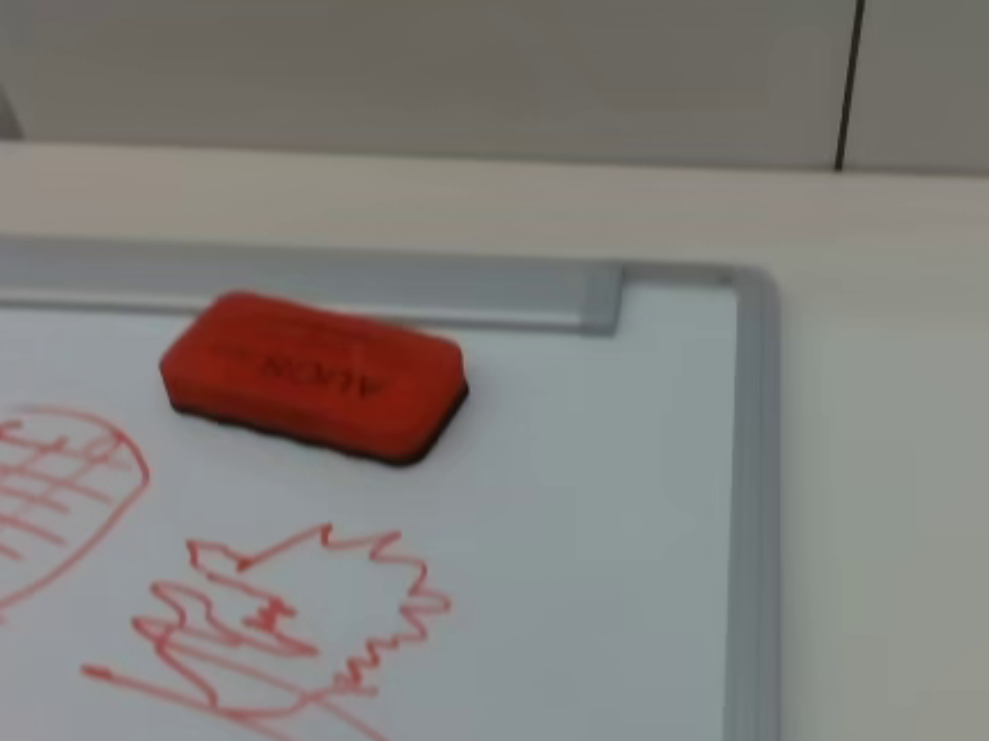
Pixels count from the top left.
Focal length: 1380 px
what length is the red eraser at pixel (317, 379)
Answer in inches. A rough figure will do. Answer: 4
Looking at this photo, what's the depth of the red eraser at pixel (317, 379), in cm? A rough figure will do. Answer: 51
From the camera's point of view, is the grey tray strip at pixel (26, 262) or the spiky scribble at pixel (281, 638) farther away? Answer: grey tray strip
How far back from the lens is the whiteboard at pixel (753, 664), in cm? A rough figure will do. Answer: 44
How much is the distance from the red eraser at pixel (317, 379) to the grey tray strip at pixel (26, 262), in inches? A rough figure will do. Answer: 7
